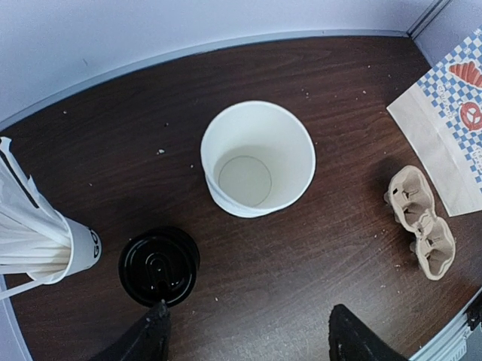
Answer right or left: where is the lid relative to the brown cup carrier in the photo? left
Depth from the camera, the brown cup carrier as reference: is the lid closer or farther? closer
